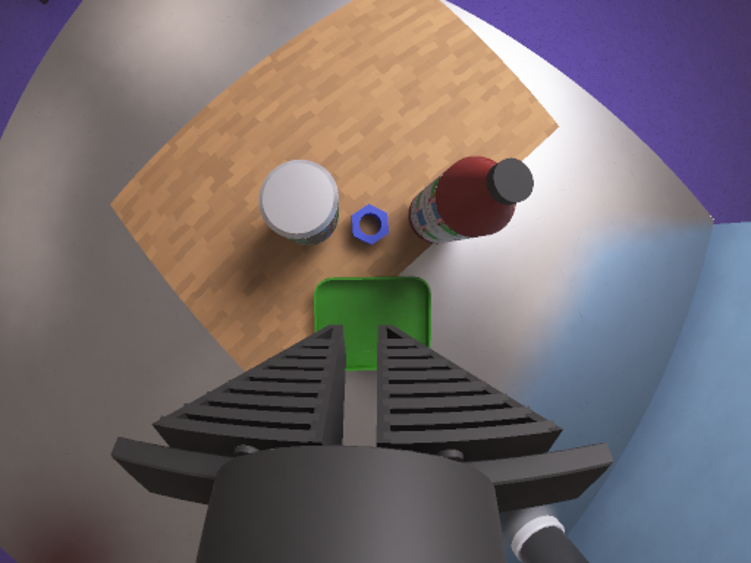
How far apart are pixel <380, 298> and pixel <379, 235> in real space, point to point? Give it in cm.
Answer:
7.2
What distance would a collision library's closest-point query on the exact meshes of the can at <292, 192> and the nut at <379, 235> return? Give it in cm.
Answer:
1.4
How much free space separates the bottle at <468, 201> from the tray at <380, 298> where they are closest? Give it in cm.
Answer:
4.2
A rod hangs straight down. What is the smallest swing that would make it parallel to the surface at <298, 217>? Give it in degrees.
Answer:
90
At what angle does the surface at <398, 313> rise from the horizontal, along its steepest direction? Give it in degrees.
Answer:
0
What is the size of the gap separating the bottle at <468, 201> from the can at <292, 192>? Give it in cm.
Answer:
7.9
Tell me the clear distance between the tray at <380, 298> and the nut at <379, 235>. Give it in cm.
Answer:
3.5
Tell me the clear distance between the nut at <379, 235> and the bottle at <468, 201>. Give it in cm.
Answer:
2.7
